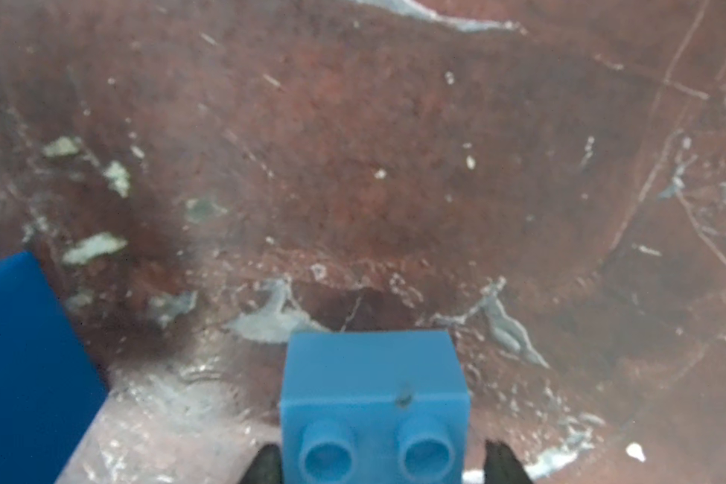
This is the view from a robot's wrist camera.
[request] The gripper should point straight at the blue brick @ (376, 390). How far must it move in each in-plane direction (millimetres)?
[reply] 2 millimeters left, then 20 millimeters up
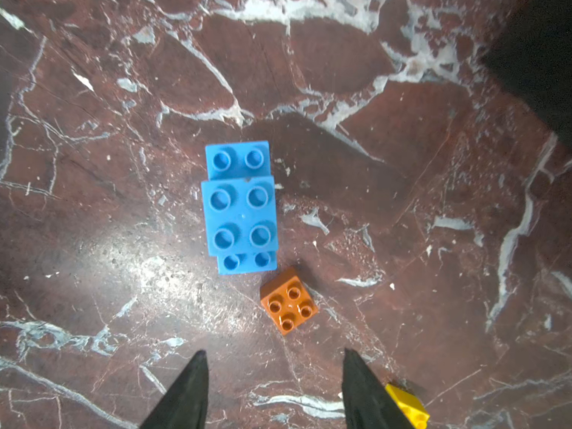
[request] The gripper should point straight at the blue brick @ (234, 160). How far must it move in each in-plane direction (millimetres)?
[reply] 21 millimeters left, then 55 millimeters up
